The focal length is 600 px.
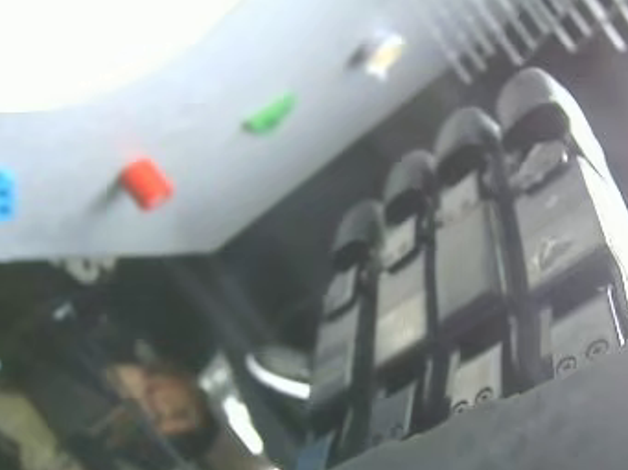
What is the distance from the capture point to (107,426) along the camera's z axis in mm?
2149

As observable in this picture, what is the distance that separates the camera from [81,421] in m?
2.139

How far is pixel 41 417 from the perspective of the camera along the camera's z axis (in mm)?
2116

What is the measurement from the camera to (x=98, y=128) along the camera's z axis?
430mm

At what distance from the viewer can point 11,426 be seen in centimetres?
210.6

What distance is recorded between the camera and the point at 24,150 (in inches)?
15.49

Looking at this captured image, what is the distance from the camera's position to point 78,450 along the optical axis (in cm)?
213.0
